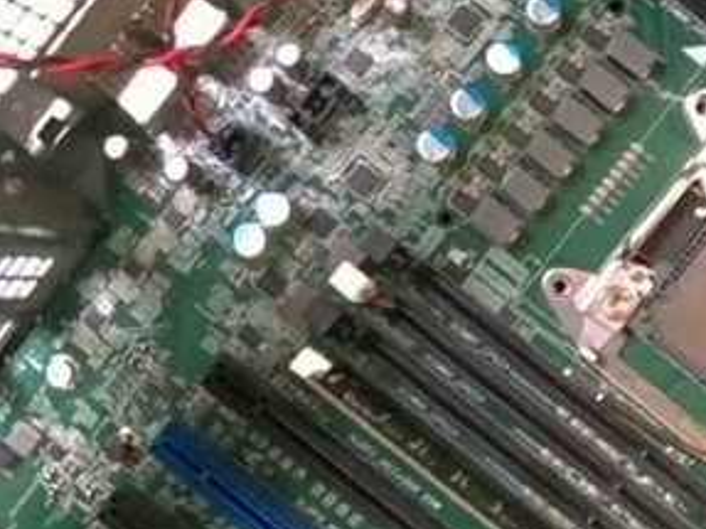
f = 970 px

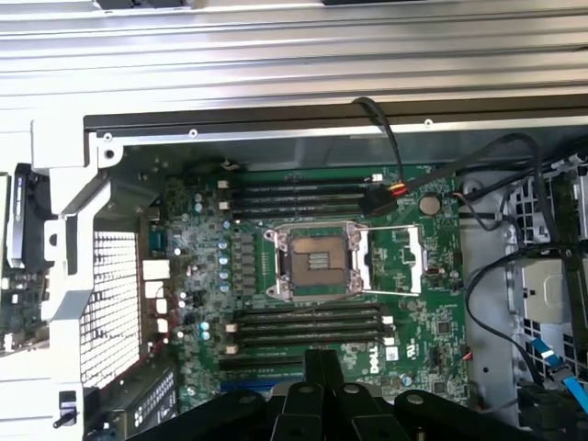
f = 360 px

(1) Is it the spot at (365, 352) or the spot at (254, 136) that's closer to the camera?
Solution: The spot at (254, 136)
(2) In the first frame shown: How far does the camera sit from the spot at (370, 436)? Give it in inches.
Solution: 9.5 inches
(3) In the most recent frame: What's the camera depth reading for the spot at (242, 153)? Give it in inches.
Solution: 12.2 inches
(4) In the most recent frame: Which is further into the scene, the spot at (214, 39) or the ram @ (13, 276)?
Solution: The spot at (214, 39)
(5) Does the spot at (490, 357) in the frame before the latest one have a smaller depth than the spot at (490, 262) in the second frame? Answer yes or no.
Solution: Yes
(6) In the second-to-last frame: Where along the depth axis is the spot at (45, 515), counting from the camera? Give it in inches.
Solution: 10.0 inches
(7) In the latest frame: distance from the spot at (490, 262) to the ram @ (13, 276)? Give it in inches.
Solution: 17.5 inches
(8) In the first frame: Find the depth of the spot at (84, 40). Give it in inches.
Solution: 8.8 inches
